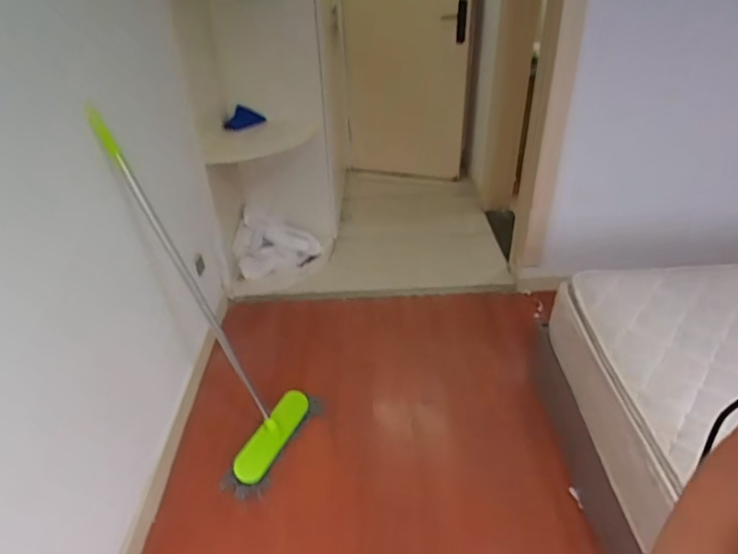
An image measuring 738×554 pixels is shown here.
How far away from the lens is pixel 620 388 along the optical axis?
1290 millimetres

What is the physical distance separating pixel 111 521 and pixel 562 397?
1643 mm

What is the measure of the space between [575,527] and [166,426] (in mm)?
1379

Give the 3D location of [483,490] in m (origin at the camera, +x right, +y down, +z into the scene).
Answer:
(0.391, 0.731, 1.749)

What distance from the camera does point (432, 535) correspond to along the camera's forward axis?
1.663 metres

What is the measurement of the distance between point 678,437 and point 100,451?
1639mm

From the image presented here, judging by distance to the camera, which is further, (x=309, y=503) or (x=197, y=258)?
(x=197, y=258)

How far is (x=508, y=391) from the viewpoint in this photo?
2.029 m

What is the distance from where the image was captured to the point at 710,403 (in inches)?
45.03

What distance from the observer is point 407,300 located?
2.347 meters

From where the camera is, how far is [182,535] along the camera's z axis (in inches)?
64.92

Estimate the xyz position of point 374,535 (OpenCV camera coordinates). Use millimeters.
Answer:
(19, 831, 1643)

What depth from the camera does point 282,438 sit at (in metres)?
1.715

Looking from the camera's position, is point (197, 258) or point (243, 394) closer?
point (243, 394)

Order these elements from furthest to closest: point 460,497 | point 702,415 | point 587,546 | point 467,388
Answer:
point 467,388 → point 460,497 → point 587,546 → point 702,415

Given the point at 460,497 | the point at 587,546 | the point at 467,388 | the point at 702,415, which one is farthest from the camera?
the point at 467,388

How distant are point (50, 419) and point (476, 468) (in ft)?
4.625

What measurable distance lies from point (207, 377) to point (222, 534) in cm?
52.1

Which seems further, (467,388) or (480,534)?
(467,388)

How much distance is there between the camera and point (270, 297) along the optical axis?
2.468 m

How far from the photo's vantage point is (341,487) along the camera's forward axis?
1.691 m

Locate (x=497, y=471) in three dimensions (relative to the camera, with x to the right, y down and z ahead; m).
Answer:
(0.447, 0.680, 1.782)

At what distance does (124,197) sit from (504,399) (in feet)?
4.986
